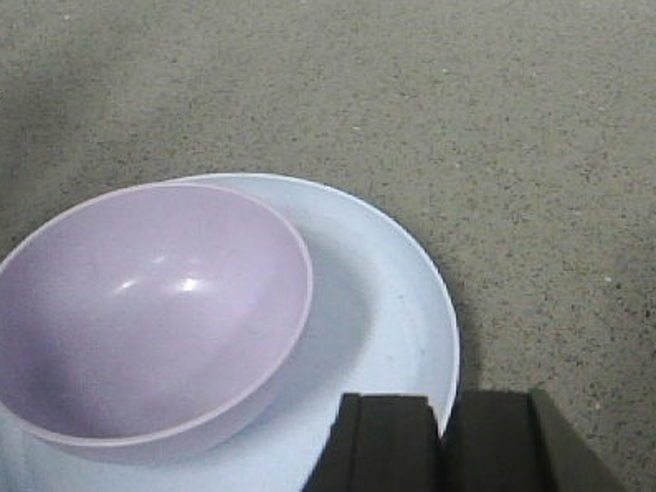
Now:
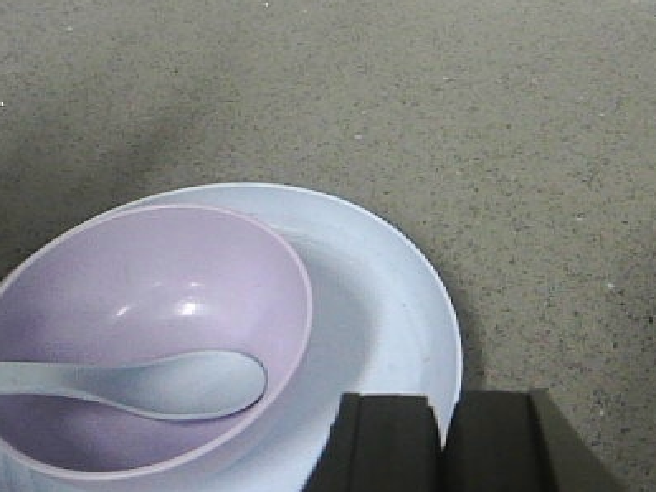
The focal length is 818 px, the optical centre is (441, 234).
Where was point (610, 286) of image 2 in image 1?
[607, 280]
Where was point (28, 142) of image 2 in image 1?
[25, 130]
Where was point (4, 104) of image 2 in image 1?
[1, 92]
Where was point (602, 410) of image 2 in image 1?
[598, 403]
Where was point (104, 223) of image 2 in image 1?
[101, 211]
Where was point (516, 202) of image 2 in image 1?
[514, 195]
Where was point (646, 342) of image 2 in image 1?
[644, 336]
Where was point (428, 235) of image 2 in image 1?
[426, 227]
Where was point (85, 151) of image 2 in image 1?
[81, 139]
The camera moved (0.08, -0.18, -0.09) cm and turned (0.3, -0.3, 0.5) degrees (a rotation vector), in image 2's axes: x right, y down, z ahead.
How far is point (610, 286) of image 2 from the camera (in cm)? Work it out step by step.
Match in image 1: (607, 280)
Lens distortion: small
Corrected for the turn = (607, 280) rotated by (-0.3, 0.3, -0.5) degrees = (612, 283)
Shift in y = 283 - 286 = -3 px, too small to triangulate
Depth by eye ~ 42.6 cm
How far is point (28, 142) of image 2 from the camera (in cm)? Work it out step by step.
Match in image 1: (25, 130)
Lens distortion: small
Corrected for the turn = (25, 130) rotated by (-0.3, 0.3, -0.5) degrees = (30, 138)
Shift in y = 138 - 142 = -4 px, too small to triangulate
Depth by eye ~ 50.2 cm
